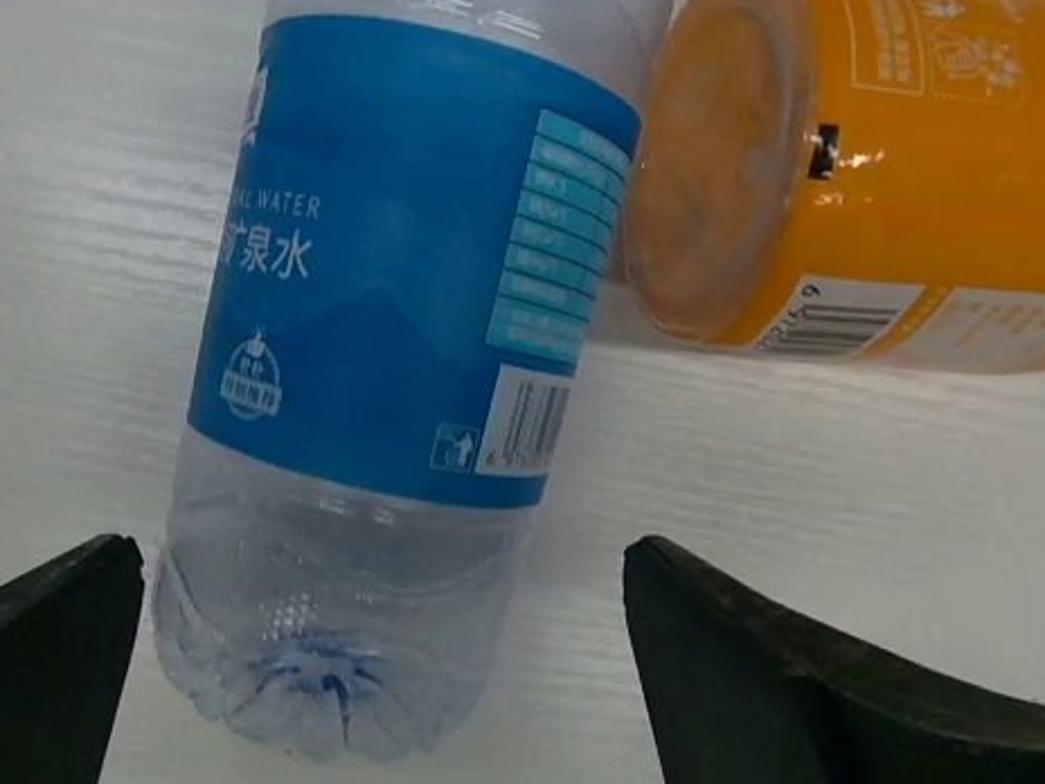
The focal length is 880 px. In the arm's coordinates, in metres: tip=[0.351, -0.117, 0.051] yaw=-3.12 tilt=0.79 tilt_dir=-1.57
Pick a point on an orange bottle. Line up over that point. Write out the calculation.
Orange bottle: at (883, 170)
Going straight down, the gripper lands at: (382, 549)
Offset right in the picture ≈ 0.068 m
Offset up in the picture ≈ 0.057 m
Picture right, in the arm's axes = (cos(yaw), sin(yaw)) = (cos(-3.12), sin(-3.12)) = (-1.000, -0.022)
Picture up, in the arm's axes = (-sin(yaw), cos(yaw)) = (0.022, -1.000)
Move = offset right × picture right + offset up × picture up = 0.068 × (-1.000, -0.022) + 0.057 × (0.022, -1.000) = (-0.067, -0.058) m
Target = tip + move = (0.351, -0.117) + (-0.067, -0.058) = (0.284, -0.175) m
Length of the move = √((-0.067)² + (-0.058)²) = 0.089 m
Already lined up (within 0.02 m)? 0.089 ≥ 0.02, so no
